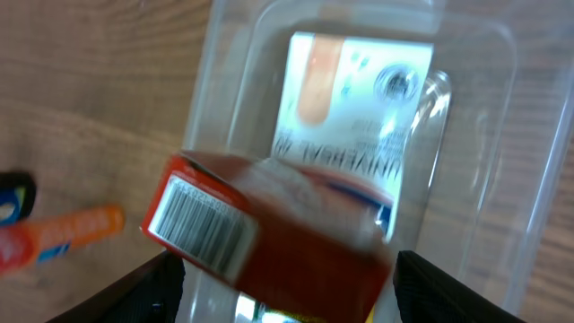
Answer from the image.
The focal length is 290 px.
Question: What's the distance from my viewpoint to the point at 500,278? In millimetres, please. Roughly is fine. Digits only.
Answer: 187

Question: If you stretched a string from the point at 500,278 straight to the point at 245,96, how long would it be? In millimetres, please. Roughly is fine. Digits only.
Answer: 215

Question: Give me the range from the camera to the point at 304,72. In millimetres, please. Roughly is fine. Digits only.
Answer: 174

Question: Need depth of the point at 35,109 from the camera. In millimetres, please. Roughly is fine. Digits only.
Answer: 274

